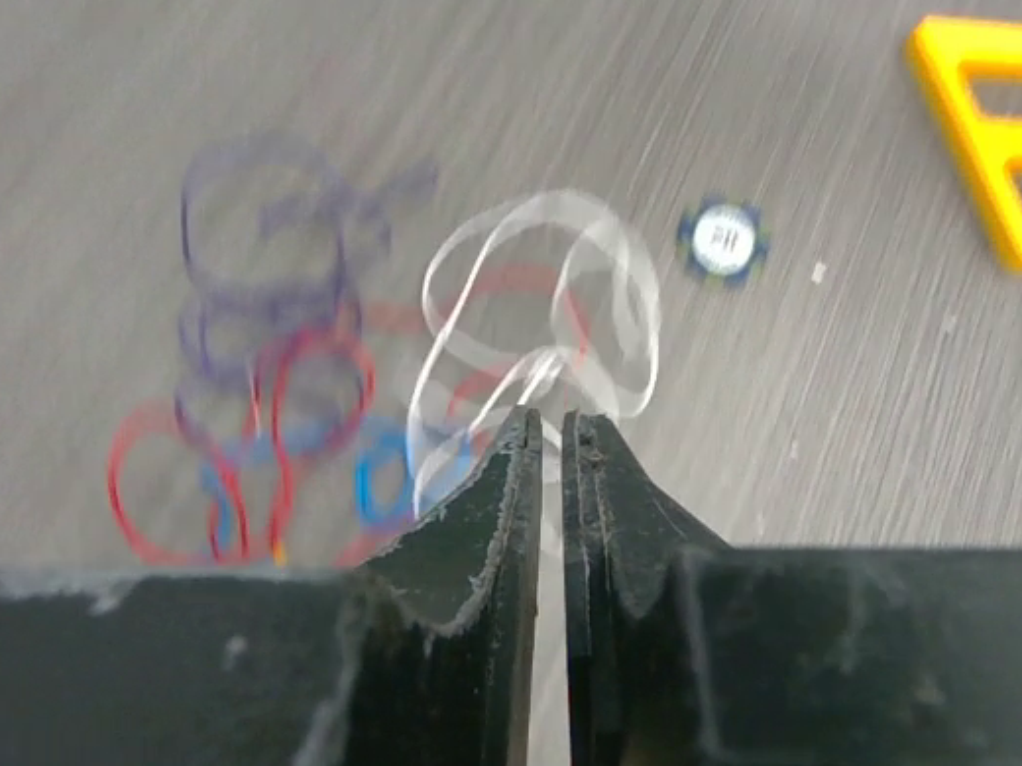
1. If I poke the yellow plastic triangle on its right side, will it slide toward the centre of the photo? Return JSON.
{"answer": "yes"}
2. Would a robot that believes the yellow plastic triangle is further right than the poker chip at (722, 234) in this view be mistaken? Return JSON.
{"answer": "no"}
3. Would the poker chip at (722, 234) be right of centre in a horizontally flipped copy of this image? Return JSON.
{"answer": "no"}
